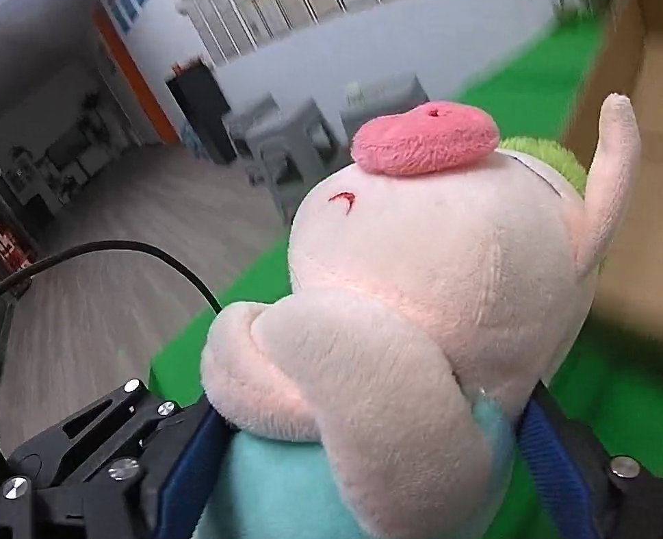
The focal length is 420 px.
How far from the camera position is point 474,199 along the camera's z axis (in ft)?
0.300

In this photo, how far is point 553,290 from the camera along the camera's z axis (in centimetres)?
9.4

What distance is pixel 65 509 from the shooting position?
0.060 meters

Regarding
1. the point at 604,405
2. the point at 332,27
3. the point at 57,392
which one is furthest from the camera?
the point at 57,392

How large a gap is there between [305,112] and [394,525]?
2178mm

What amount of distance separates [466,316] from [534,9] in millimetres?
1496

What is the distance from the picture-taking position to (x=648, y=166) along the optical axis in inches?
11.97

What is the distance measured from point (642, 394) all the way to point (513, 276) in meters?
0.255

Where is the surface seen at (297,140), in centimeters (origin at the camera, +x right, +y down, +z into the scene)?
(-17.8, -65.2, 206.8)

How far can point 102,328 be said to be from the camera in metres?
2.840

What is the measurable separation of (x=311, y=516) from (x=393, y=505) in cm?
1.9

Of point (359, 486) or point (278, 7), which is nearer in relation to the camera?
point (359, 486)

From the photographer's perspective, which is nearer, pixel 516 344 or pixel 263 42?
pixel 516 344

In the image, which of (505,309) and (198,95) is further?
(198,95)

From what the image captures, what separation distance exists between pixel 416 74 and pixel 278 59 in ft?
4.075

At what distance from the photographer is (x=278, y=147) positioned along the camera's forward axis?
2.118 m

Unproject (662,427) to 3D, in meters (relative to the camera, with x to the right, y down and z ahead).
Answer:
(0.230, 0.114, 0.212)

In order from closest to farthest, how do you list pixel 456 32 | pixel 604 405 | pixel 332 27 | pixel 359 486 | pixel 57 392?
1. pixel 359 486
2. pixel 604 405
3. pixel 456 32
4. pixel 332 27
5. pixel 57 392

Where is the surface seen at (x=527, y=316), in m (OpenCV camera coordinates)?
(0.045, 0.011, 0.090)

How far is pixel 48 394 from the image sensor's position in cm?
254.8

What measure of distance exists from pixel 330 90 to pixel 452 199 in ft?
8.442

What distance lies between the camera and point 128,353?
239.1 cm

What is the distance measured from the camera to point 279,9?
2174mm
